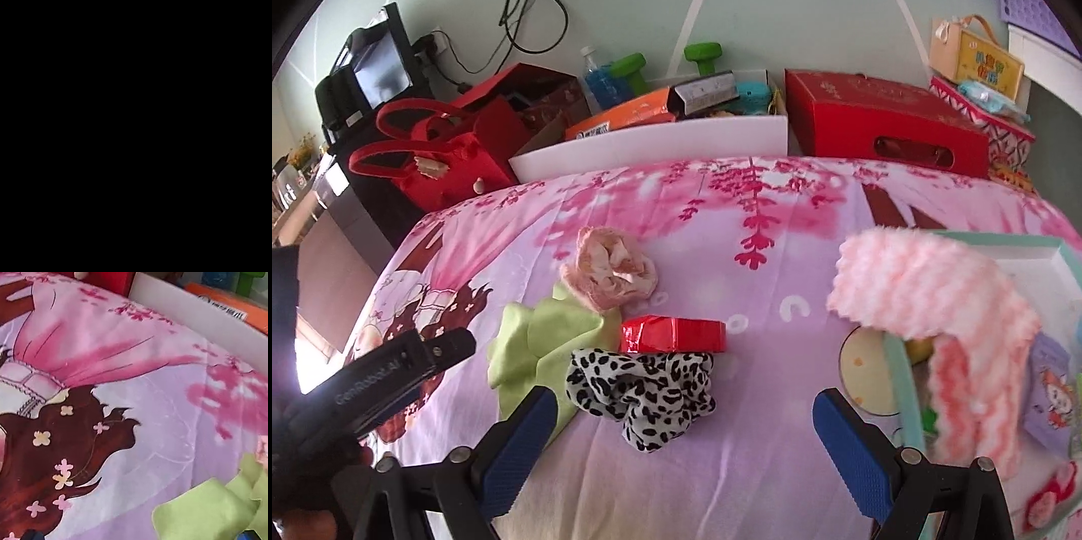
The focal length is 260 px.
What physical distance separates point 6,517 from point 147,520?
86 mm

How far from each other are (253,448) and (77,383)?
0.166m

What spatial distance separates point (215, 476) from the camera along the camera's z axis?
19.0 centimetres

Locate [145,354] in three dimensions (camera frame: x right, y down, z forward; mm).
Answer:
(12, -54, 272)

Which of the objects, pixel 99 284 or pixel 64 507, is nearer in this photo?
pixel 64 507

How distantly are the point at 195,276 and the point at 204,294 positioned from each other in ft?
0.745

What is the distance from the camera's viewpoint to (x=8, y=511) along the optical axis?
13.2 centimetres

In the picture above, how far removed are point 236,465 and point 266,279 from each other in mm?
547

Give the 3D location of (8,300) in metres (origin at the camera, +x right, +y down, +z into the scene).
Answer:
(-0.146, -0.133, 0.273)

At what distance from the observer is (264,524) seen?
14.3 cm

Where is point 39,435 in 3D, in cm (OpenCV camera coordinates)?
(-6.5, 1.9, 17.2)

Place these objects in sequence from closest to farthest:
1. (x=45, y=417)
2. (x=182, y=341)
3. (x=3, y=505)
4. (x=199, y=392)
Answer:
(x=3, y=505), (x=45, y=417), (x=199, y=392), (x=182, y=341)

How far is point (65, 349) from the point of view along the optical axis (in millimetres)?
243

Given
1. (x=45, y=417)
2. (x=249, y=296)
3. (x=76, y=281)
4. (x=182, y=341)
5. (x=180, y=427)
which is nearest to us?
(x=45, y=417)

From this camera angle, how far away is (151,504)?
0.526 feet

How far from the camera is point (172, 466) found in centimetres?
18.5

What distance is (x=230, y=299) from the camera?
1.270 ft

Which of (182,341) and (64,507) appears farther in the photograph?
(182,341)

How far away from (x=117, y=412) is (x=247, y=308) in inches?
11.72

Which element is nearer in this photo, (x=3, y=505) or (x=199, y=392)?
(x=3, y=505)

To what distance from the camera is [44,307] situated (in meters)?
0.284

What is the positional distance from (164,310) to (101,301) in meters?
0.098

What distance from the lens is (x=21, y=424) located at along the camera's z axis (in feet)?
0.572
